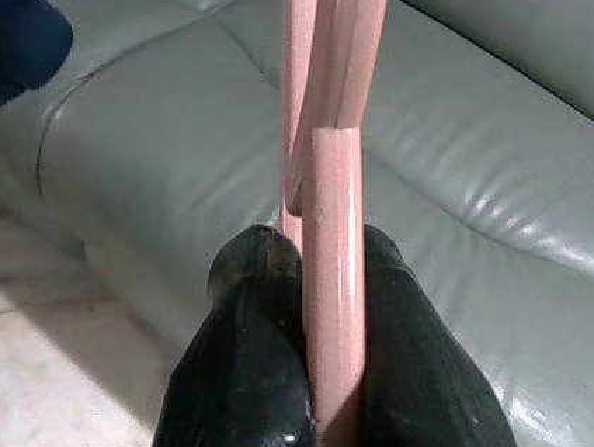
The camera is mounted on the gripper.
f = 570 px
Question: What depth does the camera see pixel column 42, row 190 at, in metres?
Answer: 0.60 metres

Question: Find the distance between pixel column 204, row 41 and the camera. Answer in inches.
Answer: 25 inches

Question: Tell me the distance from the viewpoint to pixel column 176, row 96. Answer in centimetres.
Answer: 57 centimetres

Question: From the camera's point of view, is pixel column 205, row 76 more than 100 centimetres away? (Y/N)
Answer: N

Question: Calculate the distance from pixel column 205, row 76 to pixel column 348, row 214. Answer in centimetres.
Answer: 57 centimetres

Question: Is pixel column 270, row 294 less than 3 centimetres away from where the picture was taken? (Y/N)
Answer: N

